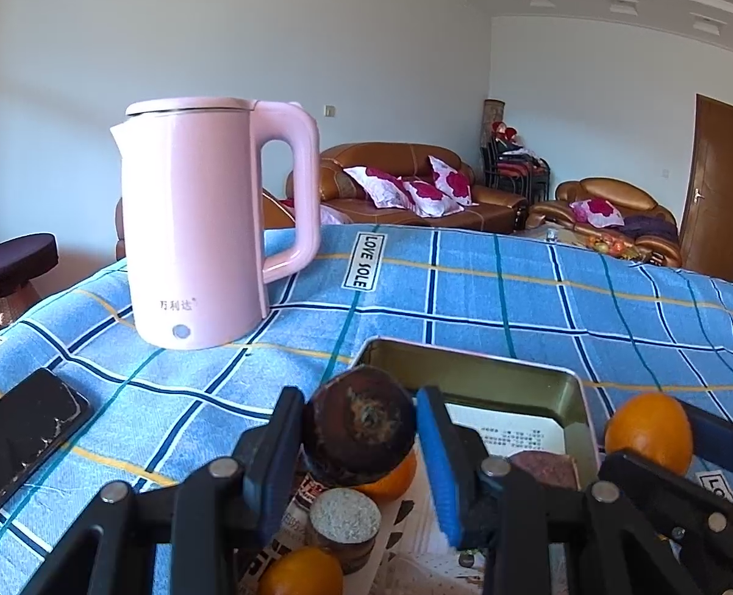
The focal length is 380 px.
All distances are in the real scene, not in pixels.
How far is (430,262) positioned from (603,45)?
14.749ft

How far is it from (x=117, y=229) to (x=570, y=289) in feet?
6.58

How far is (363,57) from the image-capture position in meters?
2.57

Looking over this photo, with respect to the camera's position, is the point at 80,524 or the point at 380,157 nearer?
the point at 80,524

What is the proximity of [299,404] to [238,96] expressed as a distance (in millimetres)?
2442

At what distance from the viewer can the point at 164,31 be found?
1.50 meters

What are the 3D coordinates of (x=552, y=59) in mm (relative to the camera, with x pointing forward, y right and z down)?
(3286, 2172, -2765)

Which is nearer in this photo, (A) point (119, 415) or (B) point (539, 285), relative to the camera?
(A) point (119, 415)

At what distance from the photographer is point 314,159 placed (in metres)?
0.31

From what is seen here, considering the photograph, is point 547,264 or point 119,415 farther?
point 547,264

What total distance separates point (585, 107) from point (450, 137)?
1661 mm

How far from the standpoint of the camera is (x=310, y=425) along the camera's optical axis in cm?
10.7

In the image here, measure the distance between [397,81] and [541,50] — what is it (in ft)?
6.87

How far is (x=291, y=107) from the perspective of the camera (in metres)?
0.29

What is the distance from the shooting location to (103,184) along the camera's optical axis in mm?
1611

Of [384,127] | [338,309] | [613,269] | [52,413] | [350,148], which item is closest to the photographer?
[52,413]

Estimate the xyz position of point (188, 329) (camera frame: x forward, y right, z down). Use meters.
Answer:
(0.294, -0.153, 0.027)

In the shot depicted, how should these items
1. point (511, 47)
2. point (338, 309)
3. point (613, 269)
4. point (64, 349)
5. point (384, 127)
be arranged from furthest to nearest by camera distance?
point (511, 47) > point (384, 127) > point (613, 269) > point (338, 309) > point (64, 349)

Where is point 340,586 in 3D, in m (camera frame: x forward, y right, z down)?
(0.117, -0.010, 0.116)

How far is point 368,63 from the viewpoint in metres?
2.63

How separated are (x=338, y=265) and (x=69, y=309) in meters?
0.30

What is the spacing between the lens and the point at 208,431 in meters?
0.21

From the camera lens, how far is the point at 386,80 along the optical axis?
2.82m
